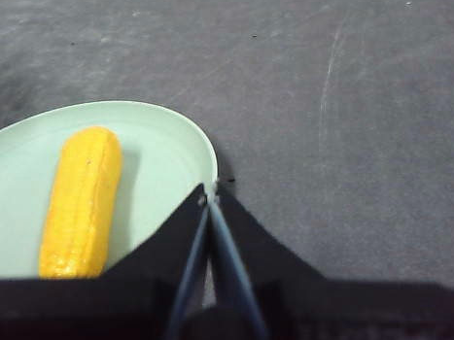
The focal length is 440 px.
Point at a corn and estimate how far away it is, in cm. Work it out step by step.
Position in the image: (76, 234)
Edges: (51, 199), (111, 208)
Apparent span = √((111 − 51)² + (208 − 199)²) = 61 px
Physical span ≈ 3.6 cm
Distance = focal length × physical span / apparent span = 440 × 3.6 / 61 = 26.0 cm
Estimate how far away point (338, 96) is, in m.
0.391
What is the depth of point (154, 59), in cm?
49.6
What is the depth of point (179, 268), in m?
0.082
